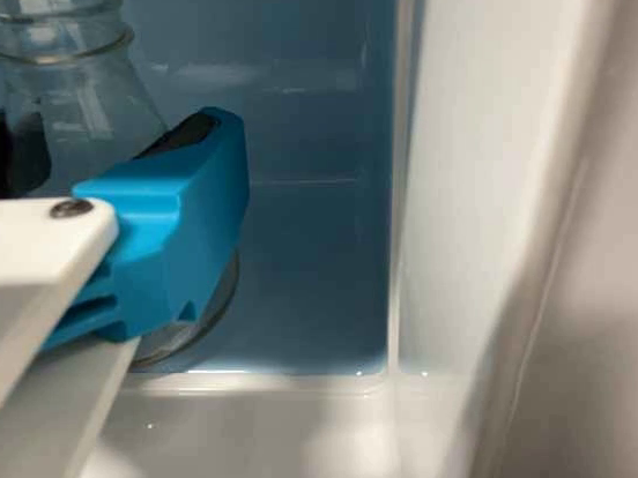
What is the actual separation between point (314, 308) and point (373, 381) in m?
0.04

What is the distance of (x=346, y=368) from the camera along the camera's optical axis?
178mm

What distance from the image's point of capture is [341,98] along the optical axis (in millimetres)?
245

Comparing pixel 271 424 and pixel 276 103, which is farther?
pixel 276 103

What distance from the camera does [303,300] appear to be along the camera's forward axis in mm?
203

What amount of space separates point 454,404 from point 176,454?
0.377 ft

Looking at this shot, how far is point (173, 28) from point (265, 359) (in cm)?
15.5

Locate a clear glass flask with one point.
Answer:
(76, 87)

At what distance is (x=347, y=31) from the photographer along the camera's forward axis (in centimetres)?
22.6

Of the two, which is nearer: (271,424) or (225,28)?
(271,424)

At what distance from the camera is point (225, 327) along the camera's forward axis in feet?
0.64

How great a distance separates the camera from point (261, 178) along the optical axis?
0.892 ft

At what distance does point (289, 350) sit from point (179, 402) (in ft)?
0.14

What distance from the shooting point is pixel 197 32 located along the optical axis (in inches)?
9.03

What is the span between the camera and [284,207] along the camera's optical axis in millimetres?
255

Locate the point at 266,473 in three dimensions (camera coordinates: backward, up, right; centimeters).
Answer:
(-15.4, -7.0, -1.6)

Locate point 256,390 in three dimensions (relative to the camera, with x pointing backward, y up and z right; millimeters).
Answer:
(-175, -52, -22)
